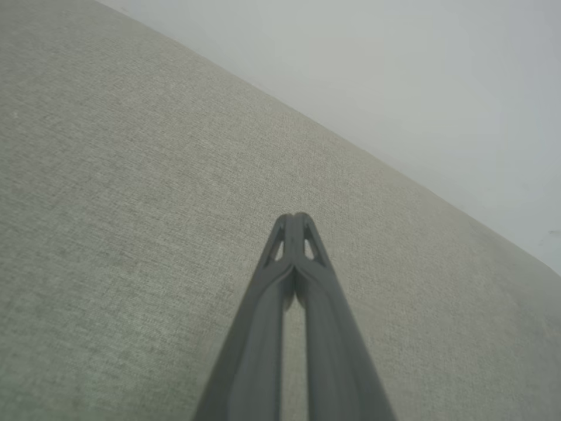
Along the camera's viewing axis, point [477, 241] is 0.406 m out.
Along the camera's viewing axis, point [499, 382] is 0.238 m out.
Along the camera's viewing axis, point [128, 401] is 0.134 m out.
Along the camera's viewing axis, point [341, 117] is 0.591 m out.
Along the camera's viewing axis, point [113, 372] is 0.138 m out.
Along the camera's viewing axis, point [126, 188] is 0.196 m out.
